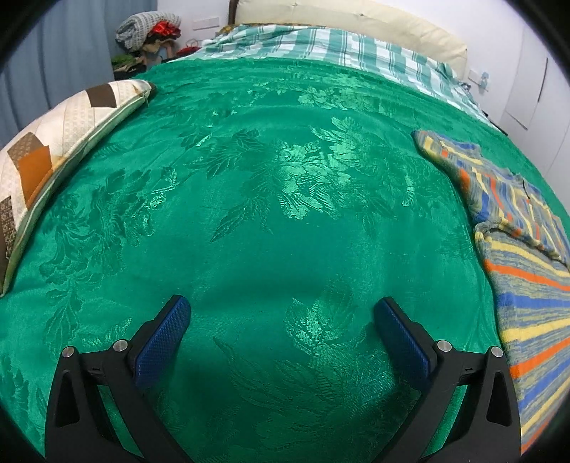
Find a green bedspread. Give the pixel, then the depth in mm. (270,213), 120 millimeters
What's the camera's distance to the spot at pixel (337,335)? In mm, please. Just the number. 87
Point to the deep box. Not in this picture.
